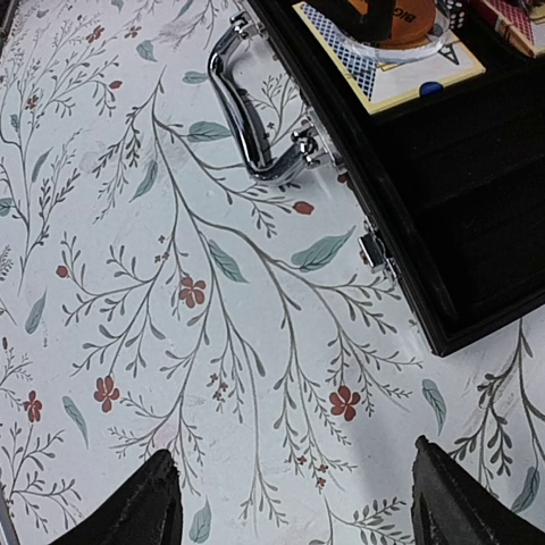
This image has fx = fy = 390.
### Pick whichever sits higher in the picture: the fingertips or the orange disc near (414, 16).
The orange disc near (414, 16).

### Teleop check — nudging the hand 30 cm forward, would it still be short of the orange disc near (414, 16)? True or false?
False.

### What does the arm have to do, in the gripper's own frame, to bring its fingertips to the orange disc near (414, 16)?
2.3 in right / 5.2 in up / 4.8 in forward.

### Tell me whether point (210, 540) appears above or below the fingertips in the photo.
Below.

